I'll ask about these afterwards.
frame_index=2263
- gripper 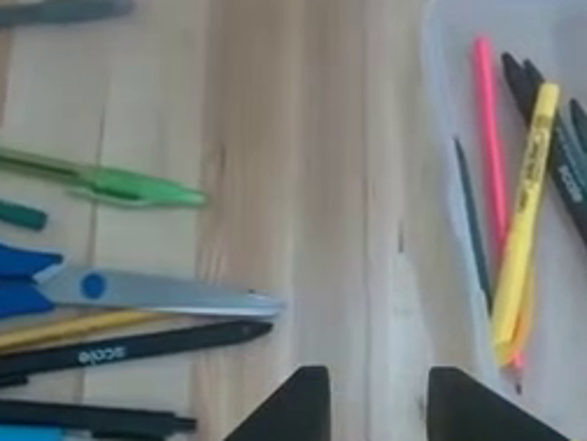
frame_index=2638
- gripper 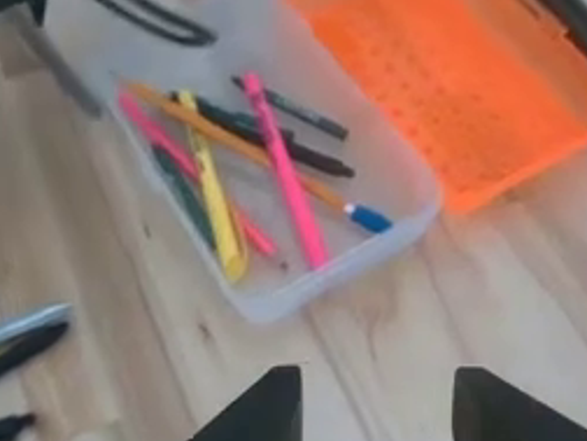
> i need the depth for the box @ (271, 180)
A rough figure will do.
466 mm
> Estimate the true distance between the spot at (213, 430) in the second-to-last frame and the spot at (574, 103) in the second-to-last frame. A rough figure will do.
233 mm
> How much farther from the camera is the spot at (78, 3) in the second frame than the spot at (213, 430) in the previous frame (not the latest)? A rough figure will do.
246 mm
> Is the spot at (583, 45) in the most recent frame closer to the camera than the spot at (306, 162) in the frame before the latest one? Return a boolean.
false
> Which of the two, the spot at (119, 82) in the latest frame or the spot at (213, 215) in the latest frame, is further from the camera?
the spot at (119, 82) in the latest frame
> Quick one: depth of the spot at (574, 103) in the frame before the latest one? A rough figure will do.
374 mm
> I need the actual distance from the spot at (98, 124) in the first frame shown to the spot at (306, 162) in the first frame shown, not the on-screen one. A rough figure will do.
95 mm
